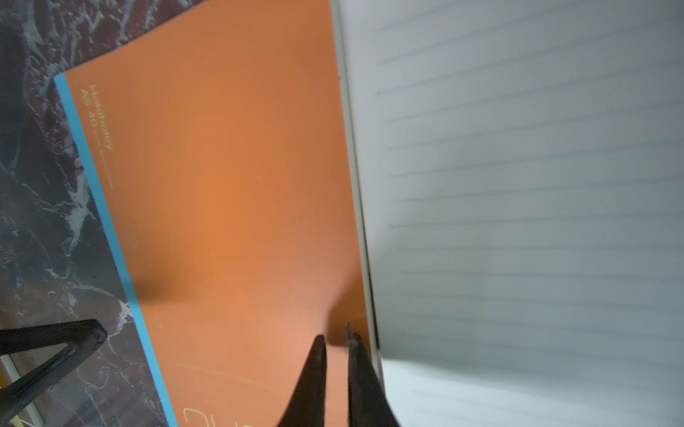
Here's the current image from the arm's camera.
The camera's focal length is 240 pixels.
To hold on to the notebook at x=490, y=147 with a single half-width crop, which side should I cut away, right or left?
left
If the image were cropped to keep only x < width / 2, would the lined page at x=518, y=104 be cut out?
yes
If the image were rotated by four quarter turns, would the notebook at x=490, y=147 sit on the right or left?
right
